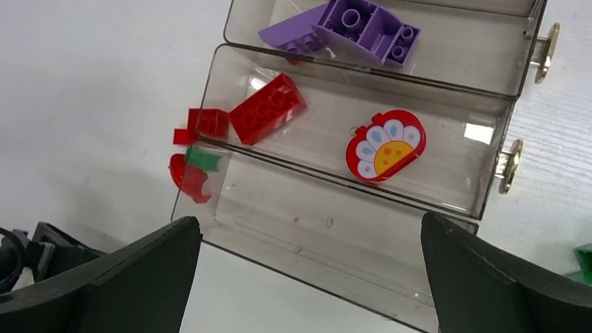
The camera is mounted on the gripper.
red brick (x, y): [266, 109]
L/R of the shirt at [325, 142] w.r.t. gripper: Can't see any shirt.
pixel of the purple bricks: [352, 28]
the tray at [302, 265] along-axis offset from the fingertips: 81 mm.
